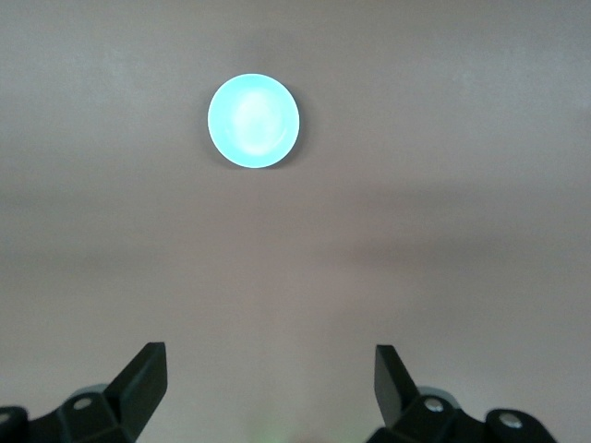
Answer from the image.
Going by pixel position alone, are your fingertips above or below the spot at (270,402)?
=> The fingertips appear above the spot at (270,402) in the image.
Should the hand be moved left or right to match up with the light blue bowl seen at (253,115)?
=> The answer is left.
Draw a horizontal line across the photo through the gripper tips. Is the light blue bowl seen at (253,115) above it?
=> Yes.
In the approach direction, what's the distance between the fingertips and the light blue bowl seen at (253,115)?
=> 0.363m.
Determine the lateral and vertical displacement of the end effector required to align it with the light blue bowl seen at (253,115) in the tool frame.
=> It's 0.048m to the left and 0.170m up in the gripper's frame.
